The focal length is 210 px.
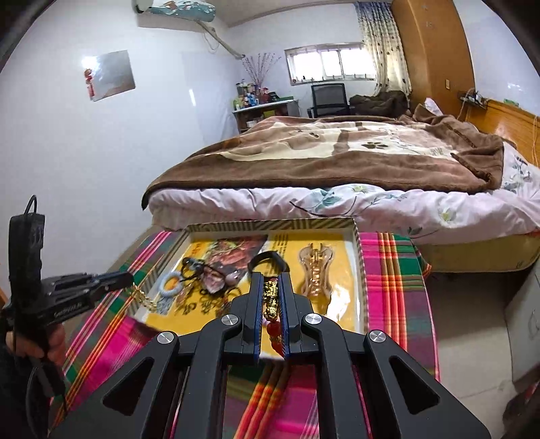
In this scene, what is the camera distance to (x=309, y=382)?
0.547 feet

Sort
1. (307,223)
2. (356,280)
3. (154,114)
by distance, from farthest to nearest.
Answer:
1. (154,114)
2. (307,223)
3. (356,280)

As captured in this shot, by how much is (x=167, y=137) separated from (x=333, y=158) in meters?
1.450

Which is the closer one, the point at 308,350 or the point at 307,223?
the point at 308,350

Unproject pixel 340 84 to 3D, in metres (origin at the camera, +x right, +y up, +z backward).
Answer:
(0.879, 1.726, -1.991)

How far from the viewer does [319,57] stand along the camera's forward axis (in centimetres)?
196.0

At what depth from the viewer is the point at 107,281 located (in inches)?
6.64

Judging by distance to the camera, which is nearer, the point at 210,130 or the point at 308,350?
the point at 308,350

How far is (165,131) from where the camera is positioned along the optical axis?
4.900 ft

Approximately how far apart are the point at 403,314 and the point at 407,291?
37 mm

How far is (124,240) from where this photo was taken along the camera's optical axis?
49.29 inches

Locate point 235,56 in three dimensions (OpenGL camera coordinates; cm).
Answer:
(-45.8, 237.0, -215.1)

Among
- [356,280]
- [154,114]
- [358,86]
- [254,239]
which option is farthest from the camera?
[358,86]

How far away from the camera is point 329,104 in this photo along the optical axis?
85.35 inches

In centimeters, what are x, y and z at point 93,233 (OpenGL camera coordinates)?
(-116.1, -4.8, -101.5)

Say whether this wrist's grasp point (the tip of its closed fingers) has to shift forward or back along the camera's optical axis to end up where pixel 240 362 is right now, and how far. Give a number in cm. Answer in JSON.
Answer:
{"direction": "back", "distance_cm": 6.5}

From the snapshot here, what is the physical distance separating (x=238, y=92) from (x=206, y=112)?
81.1 centimetres

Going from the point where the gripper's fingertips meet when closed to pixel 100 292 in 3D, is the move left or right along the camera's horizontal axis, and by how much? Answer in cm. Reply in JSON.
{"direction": "left", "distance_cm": 16.9}

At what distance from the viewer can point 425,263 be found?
1.067 ft

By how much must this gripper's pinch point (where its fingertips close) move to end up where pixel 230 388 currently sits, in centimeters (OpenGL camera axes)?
(-4.3, -14.0, -4.5)

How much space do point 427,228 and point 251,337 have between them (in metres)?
0.564

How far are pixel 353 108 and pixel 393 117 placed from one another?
0.467 metres

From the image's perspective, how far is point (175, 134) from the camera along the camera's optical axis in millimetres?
1597

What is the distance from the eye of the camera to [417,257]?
0.265 m

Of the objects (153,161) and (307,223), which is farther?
(153,161)

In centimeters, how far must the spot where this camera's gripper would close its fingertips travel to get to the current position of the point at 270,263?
19.2

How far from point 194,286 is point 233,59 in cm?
302.9
